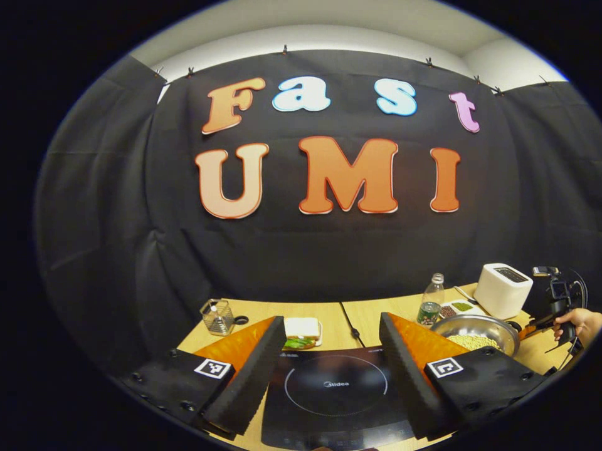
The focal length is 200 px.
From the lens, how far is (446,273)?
68.0cm

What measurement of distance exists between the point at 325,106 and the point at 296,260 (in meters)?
0.643

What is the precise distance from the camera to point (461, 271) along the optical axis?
0.674 metres

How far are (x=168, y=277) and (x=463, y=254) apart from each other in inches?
49.83

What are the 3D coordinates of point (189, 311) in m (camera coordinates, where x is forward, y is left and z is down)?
(0.737, 0.525, 0.434)

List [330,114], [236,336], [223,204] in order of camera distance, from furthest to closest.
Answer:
[223,204]
[330,114]
[236,336]

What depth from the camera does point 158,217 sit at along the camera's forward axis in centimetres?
67.7

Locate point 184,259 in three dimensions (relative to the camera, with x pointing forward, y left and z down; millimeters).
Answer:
(750, 510, 163)

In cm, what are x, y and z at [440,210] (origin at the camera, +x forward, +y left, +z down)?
(61.3, -51.5, -6.7)

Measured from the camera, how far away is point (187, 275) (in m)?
0.753

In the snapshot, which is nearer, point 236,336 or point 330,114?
point 236,336

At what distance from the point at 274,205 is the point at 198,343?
1.913 feet

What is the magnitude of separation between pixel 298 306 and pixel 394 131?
0.799m

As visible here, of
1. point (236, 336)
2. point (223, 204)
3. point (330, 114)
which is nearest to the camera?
point (236, 336)

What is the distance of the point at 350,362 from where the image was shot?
1.092ft

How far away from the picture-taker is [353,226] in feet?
2.170

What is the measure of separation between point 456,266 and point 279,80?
1160 mm

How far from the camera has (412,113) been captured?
1.812 feet

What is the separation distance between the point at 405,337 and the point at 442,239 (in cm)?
73.9

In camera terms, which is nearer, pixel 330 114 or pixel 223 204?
pixel 330 114

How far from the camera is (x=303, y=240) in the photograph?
692 millimetres

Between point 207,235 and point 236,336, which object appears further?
point 207,235

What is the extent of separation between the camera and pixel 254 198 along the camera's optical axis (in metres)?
0.681
